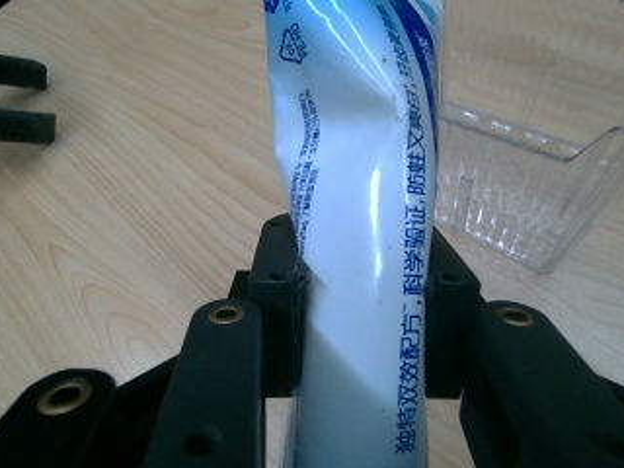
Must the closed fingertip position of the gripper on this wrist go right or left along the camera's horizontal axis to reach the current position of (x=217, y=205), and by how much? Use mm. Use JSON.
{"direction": "left", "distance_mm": 68}

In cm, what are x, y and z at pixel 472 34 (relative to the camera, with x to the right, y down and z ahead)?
(9.8, -12.2, 25.7)

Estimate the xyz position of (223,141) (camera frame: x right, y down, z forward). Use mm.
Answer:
(-61, -63, 289)

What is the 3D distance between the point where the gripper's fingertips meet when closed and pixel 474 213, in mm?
111

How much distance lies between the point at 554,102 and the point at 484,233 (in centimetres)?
10.3

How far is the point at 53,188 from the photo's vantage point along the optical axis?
30.5 cm

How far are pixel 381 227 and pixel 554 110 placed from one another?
0.725ft

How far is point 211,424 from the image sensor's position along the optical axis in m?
0.051

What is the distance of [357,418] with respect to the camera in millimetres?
74

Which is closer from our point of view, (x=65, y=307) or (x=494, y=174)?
(x=494, y=174)

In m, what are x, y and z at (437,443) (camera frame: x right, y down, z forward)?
(0.054, 0.091, 0.183)

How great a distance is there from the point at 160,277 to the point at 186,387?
0.207m

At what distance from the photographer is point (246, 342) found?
66mm

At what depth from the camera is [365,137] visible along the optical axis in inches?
3.19

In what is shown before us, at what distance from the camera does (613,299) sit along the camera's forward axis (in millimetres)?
192

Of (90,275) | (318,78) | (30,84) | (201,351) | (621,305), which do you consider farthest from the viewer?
(30,84)

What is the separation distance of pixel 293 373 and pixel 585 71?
0.858 ft

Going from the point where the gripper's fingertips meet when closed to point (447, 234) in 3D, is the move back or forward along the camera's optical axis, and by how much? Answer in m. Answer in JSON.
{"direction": "forward", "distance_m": 0.112}

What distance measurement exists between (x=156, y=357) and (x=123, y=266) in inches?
2.58

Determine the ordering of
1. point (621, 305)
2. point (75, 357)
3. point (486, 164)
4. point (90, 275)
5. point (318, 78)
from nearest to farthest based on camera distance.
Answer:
point (318, 78) → point (486, 164) → point (621, 305) → point (75, 357) → point (90, 275)

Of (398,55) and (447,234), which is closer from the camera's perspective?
(398,55)

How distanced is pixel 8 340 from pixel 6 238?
7.8 centimetres

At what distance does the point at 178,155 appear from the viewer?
0.294 metres

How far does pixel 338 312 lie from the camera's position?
79mm

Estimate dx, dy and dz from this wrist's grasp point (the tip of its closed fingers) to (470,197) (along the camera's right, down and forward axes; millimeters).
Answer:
(62, -23, 76)

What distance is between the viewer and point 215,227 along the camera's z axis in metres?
0.258

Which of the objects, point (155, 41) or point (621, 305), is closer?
point (621, 305)
